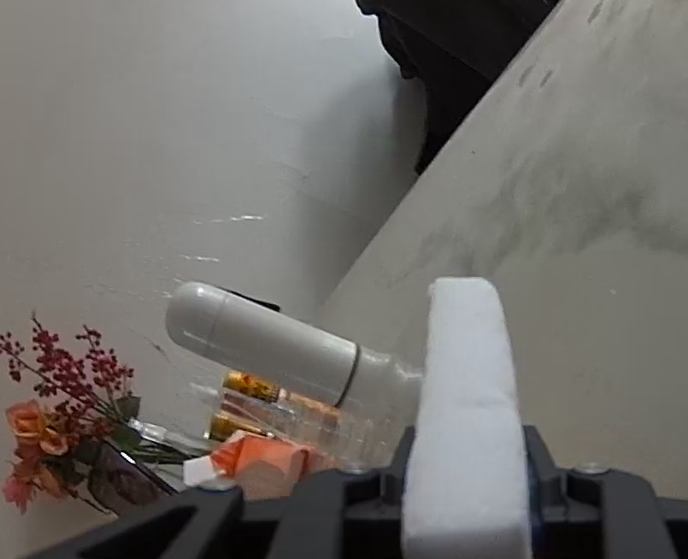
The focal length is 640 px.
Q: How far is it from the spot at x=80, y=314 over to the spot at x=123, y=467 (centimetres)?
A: 52.4 centimetres
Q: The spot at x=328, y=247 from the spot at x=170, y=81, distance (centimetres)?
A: 47.6 centimetres
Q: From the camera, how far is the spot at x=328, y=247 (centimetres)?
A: 119.5 centimetres
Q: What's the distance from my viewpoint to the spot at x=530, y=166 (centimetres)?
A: 35.3 centimetres
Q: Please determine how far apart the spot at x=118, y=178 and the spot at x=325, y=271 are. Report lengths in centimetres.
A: 42.6 centimetres
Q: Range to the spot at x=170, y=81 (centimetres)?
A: 122.6 centimetres
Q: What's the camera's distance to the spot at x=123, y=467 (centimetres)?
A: 55.3 centimetres
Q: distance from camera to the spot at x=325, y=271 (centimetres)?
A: 117.6 centimetres
